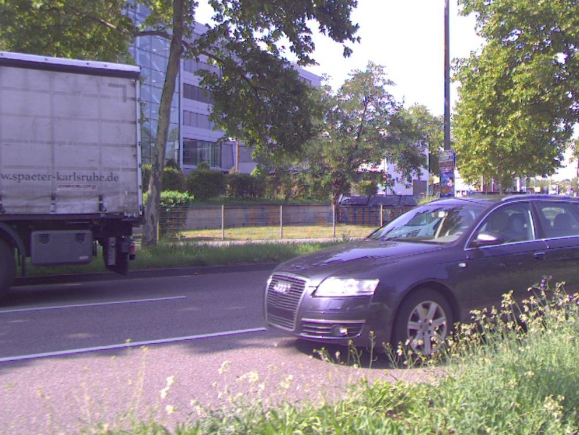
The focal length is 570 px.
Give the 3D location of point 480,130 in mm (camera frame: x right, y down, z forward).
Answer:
(8391, -3662, 24587)

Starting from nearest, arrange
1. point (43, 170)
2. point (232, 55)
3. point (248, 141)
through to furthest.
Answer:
point (43, 170) → point (232, 55) → point (248, 141)

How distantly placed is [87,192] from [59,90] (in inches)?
58.7

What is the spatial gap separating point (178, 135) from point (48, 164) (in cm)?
6340

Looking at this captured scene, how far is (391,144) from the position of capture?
31.4 metres

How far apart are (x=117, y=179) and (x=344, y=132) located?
23.4m

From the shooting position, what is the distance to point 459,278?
17.3 feet

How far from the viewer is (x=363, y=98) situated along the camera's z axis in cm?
3289

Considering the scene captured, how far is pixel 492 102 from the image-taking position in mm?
23551

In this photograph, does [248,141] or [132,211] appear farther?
[248,141]

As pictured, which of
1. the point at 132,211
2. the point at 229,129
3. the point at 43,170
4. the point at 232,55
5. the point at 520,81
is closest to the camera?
the point at 43,170

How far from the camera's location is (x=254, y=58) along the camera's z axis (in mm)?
15836

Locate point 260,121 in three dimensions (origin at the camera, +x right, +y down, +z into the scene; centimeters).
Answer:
(-89, -290, 1801)

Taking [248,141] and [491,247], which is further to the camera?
[248,141]

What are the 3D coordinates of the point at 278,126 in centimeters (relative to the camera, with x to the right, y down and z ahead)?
(-30, -242, 1586)

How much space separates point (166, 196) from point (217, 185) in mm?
11899

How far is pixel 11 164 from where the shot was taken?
8372 millimetres

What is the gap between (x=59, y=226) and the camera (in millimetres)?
8818

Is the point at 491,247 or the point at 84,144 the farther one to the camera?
the point at 84,144

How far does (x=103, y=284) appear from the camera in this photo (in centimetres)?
1033

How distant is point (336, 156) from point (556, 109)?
1197 cm

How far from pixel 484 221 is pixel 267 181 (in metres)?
29.0

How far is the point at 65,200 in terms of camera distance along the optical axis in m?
8.71
